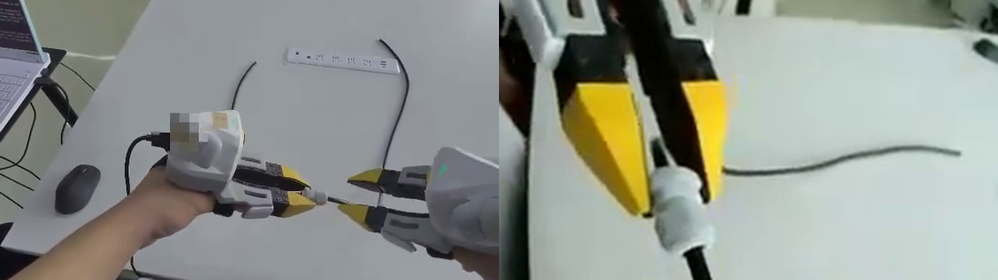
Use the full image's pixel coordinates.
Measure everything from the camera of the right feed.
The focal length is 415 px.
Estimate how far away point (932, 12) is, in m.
3.216
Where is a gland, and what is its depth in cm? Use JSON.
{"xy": [677, 210], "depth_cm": 12.2}
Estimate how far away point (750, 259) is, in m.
0.351
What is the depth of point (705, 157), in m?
0.141
